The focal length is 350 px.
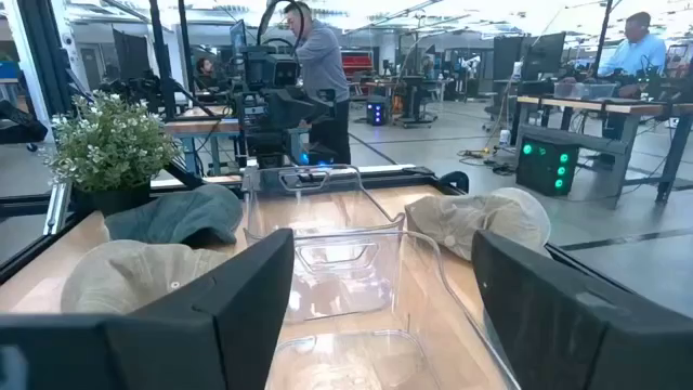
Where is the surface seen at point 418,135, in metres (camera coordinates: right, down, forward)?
(0.982, -0.816, 4.888)

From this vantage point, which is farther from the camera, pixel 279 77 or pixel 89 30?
pixel 89 30

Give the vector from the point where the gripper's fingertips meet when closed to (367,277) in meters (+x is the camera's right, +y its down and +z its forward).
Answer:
(0.012, 0.074, 0.282)

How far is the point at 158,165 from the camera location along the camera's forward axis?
570 mm

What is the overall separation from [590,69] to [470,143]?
58.52 inches

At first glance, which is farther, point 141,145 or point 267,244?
point 141,145

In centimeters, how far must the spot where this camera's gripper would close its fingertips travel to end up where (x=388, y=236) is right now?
25.9

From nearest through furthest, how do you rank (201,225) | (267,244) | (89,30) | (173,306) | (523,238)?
(173,306) → (267,244) → (523,238) → (201,225) → (89,30)

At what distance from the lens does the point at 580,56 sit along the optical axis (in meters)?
3.740

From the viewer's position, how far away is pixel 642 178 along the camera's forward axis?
3309 mm

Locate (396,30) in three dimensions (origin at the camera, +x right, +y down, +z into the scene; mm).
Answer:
(670, -2236, 4784)

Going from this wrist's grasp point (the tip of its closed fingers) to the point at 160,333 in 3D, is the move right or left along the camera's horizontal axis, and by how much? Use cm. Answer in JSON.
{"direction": "left", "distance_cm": 3.6}

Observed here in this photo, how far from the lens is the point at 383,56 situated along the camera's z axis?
4912mm

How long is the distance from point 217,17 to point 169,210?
410.9cm

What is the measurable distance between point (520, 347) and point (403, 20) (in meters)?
5.269

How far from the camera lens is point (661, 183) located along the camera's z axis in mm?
3273

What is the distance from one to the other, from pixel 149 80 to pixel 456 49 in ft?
13.007

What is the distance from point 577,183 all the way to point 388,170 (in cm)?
358.5

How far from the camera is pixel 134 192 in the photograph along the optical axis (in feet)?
1.878

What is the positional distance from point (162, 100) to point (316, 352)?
2651 mm

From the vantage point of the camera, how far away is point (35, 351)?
1.37 inches

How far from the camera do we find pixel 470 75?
497.7cm

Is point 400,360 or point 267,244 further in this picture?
point 400,360

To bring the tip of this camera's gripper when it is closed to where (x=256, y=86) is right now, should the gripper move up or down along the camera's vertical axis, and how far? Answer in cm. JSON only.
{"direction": "up", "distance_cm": 20.5}

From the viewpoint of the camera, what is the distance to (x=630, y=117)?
112.83 inches

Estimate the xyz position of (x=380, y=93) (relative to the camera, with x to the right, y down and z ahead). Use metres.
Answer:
(0.480, -1.476, 5.141)

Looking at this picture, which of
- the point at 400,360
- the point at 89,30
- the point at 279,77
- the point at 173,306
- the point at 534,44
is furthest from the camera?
the point at 534,44
